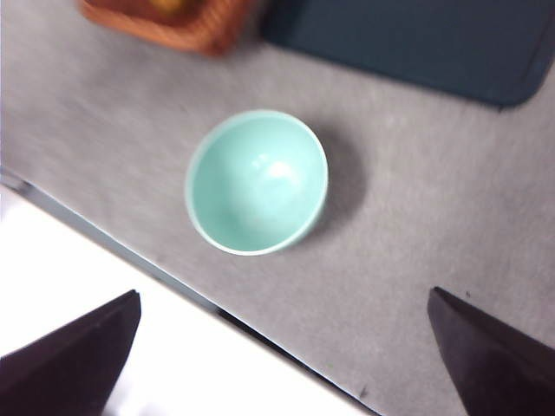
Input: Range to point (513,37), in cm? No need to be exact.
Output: 33 centimeters
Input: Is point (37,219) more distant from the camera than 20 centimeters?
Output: Yes
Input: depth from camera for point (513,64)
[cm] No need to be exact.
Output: 32 centimeters
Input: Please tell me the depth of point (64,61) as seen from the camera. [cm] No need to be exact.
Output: 50 centimeters
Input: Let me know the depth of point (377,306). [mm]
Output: 308 millimeters
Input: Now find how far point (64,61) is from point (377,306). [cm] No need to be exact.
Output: 48 centimeters
